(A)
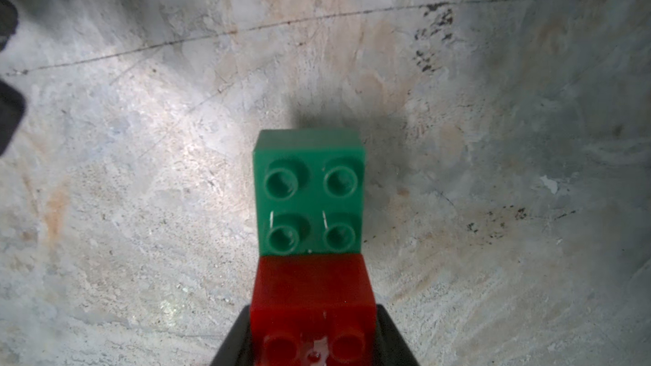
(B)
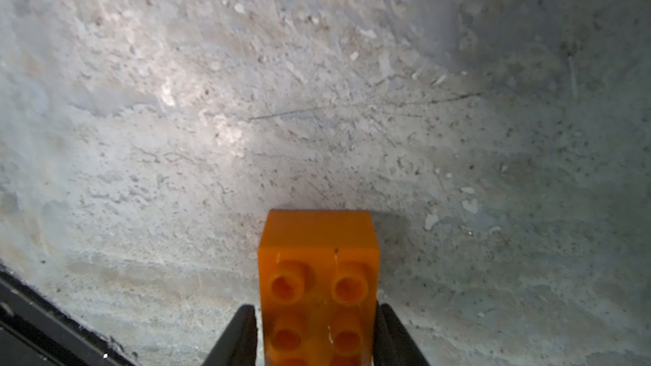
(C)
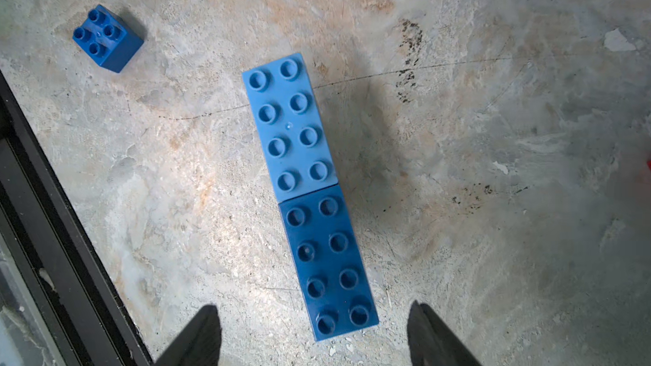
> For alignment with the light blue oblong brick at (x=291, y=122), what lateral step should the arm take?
0.8 centimeters left
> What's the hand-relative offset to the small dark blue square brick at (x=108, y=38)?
14.3 centimeters left, 5.4 centimeters up, 16.6 centimeters forward
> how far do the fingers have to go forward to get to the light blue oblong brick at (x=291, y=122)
7.6 centimeters
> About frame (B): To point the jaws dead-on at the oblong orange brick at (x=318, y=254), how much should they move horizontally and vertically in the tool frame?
0.3 centimeters right, 2.9 centimeters up
